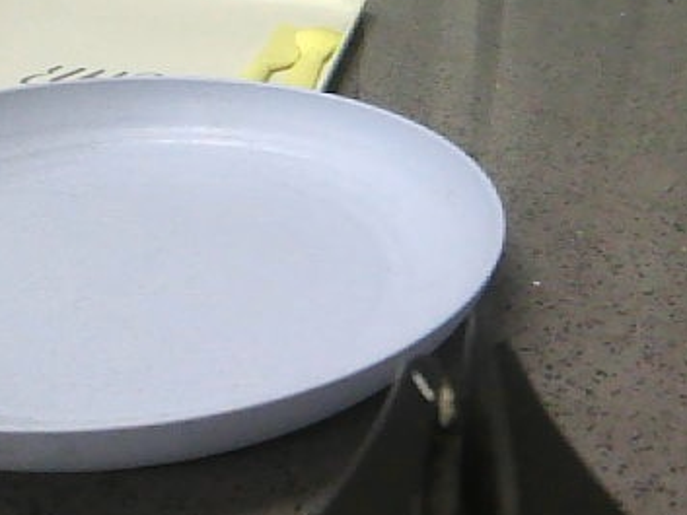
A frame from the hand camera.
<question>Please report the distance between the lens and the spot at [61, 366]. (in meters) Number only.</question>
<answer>0.279</answer>
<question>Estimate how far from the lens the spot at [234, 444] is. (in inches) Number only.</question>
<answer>8.8</answer>
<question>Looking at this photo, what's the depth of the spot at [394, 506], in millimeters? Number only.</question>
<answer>82</answer>
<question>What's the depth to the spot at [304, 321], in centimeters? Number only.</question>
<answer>29.9</answer>
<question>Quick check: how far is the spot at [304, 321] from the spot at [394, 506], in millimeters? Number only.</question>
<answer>218</answer>
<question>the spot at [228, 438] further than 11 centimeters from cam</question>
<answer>yes</answer>
